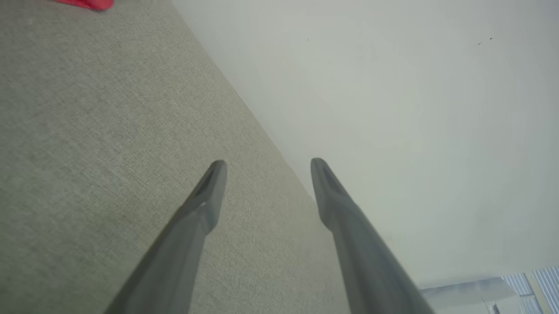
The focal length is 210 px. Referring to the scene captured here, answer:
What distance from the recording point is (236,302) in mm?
214

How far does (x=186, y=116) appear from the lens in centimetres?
25.3

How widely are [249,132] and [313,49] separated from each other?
0.961 feet

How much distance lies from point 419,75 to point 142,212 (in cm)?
63.7

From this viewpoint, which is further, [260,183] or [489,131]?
[489,131]

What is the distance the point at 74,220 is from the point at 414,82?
0.670 metres

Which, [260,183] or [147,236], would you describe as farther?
[260,183]

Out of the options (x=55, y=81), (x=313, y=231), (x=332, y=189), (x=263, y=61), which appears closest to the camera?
(x=332, y=189)

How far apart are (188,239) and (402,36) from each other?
0.603 m

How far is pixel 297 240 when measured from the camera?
36.8cm

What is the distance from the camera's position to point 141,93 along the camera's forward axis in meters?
0.211

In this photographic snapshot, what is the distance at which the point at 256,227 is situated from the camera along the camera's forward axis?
283mm

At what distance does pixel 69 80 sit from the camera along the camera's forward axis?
0.158m

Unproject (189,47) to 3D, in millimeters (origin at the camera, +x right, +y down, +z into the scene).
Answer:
(-140, -162, 333)

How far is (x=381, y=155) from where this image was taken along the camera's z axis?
0.671 meters

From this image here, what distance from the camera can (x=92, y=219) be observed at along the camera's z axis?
0.461 ft

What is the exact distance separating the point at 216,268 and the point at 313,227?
0.290m

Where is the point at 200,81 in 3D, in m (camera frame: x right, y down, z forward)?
(-0.115, -0.101, 0.313)

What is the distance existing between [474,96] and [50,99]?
797mm

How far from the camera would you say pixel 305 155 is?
69.5 centimetres

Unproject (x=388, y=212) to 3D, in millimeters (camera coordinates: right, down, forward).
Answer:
(421, 240, 809)

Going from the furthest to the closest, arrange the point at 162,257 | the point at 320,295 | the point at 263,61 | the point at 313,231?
the point at 263,61
the point at 313,231
the point at 320,295
the point at 162,257
